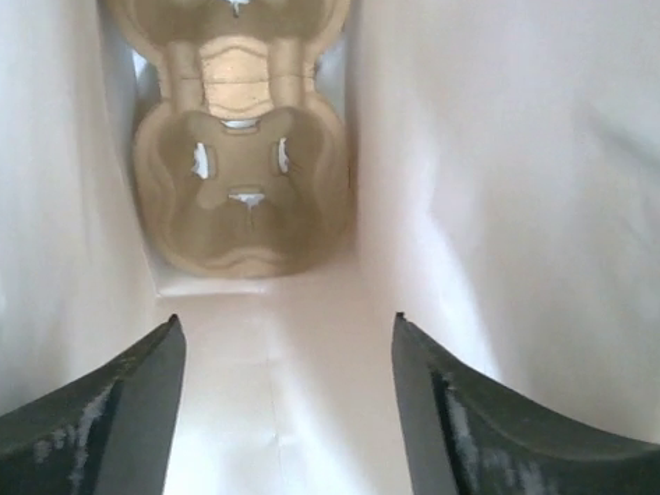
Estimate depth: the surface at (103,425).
Roughly 88 mm.

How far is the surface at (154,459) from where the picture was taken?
Roughly 115 mm from the viewpoint.

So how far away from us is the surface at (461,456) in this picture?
About 83 mm from the camera.

